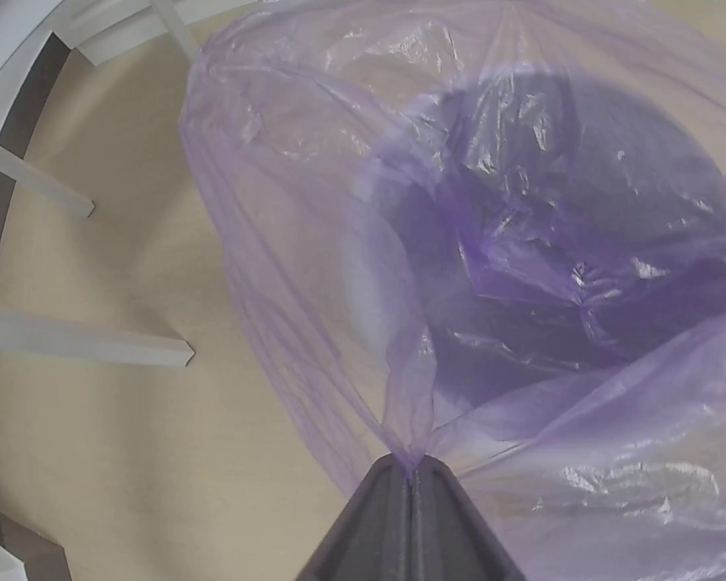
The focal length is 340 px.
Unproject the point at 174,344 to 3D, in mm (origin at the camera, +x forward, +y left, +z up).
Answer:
(409, 240, -67)

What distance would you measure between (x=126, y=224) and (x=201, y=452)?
0.379 m

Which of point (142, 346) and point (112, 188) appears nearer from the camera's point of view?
point (142, 346)

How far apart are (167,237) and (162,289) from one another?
0.080m

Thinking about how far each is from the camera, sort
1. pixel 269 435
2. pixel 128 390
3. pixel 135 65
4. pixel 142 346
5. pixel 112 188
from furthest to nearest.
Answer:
pixel 135 65, pixel 112 188, pixel 128 390, pixel 269 435, pixel 142 346

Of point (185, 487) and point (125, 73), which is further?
point (125, 73)

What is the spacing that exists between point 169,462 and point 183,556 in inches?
5.45

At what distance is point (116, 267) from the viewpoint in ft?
1.629

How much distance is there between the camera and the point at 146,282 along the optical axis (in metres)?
0.477

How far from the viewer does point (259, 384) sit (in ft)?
1.340

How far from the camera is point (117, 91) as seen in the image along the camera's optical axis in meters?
0.617

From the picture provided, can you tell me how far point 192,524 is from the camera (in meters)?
0.383

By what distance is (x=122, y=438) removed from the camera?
0.430 metres

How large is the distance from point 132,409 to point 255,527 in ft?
0.789

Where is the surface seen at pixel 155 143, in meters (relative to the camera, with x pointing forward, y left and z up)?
(0.542, 0.378, 0.258)

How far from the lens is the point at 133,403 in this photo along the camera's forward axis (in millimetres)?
438

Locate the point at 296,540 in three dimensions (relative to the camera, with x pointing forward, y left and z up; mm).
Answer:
(355, 87, -297)

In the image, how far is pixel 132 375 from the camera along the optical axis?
0.448 m

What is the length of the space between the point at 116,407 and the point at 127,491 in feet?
0.407

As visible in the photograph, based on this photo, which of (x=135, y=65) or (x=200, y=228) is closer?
(x=200, y=228)

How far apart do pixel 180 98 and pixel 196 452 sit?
1.965 ft

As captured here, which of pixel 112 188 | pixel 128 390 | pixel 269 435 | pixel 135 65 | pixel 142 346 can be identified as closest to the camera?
pixel 142 346

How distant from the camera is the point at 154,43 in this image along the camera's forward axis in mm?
633
